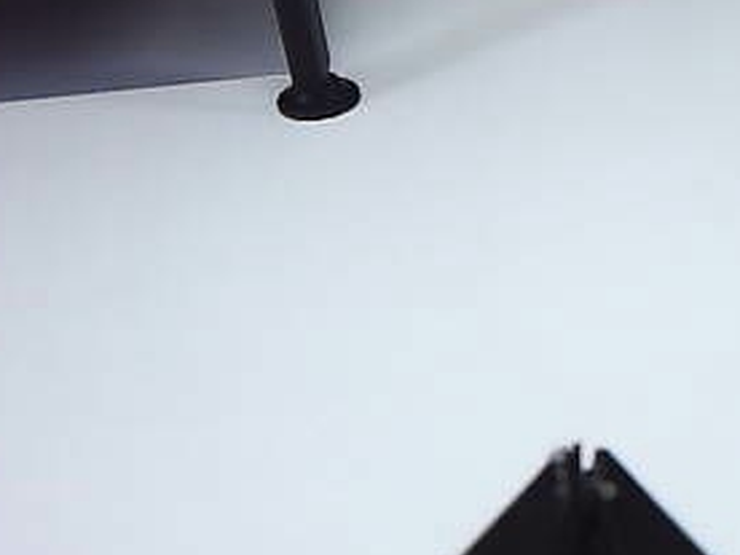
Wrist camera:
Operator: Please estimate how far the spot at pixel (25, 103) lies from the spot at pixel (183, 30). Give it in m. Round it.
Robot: approx. 0.07 meters
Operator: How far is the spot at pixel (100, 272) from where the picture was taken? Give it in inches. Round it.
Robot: approx. 14 inches
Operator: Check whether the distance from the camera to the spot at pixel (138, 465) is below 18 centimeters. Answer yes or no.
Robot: no
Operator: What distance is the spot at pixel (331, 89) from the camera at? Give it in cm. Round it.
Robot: approx. 42 centimeters
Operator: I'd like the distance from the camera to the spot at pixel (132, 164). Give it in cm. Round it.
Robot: approx. 42 centimeters
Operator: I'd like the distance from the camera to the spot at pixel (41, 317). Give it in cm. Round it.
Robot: approx. 35 centimeters
